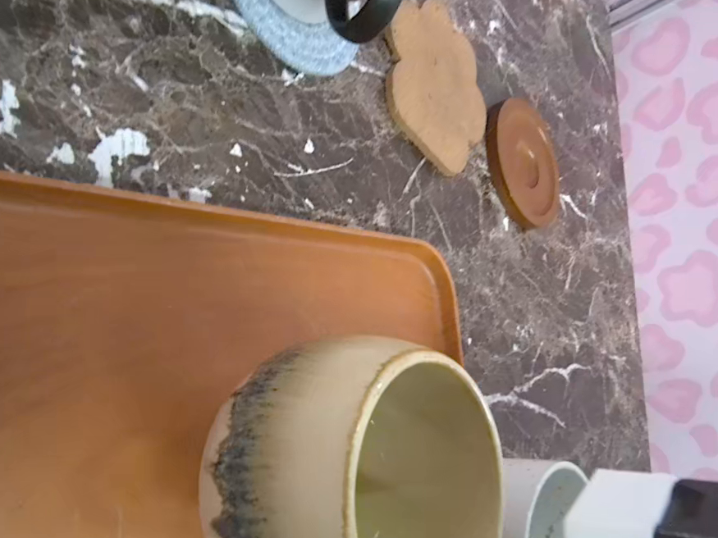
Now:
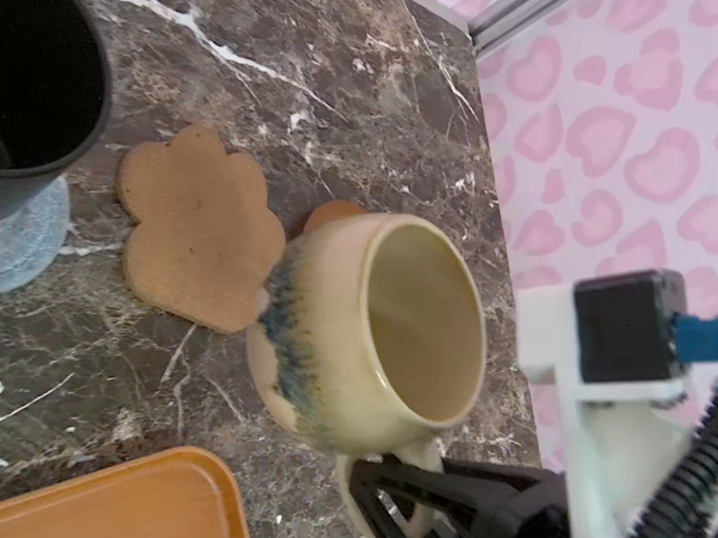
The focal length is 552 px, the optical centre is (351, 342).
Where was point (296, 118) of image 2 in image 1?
[493, 25]
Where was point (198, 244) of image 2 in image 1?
[433, 93]
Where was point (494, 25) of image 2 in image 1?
[624, 5]
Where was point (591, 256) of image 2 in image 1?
[703, 216]
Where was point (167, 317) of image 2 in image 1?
[408, 144]
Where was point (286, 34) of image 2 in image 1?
out of view
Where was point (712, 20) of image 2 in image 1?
out of view
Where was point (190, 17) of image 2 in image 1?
out of view
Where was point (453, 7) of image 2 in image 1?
out of view
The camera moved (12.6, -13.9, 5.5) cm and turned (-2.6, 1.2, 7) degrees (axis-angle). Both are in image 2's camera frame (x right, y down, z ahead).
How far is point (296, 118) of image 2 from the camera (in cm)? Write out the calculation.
Match in image 1: (493, 25)
Lens distortion: small, but non-square pixels can throw off triangulation
Depth ≈ 43.3 cm
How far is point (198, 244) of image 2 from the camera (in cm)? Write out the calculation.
Match in image 1: (433, 93)
Lens distortion: small, but non-square pixels can throw off triangulation
Depth ≈ 34.6 cm
